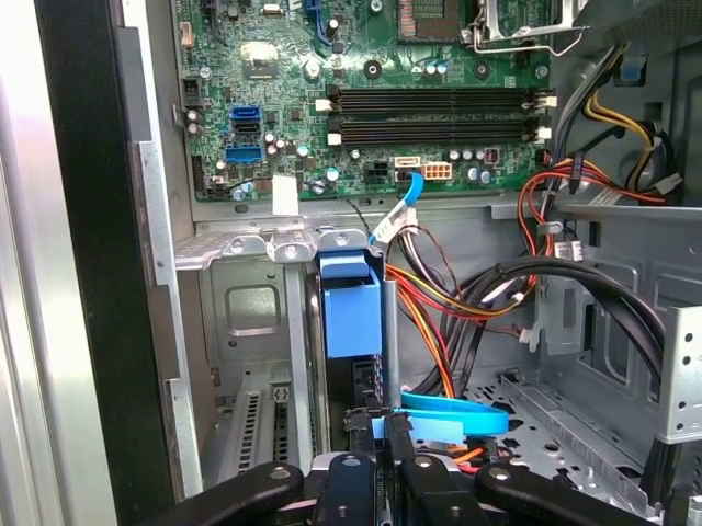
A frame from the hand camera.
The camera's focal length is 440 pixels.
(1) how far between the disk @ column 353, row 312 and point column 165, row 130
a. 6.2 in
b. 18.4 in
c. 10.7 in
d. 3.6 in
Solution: a. 6.2 in
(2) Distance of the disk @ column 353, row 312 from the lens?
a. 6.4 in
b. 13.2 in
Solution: a. 6.4 in
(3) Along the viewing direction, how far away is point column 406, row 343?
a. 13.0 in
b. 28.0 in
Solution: a. 13.0 in
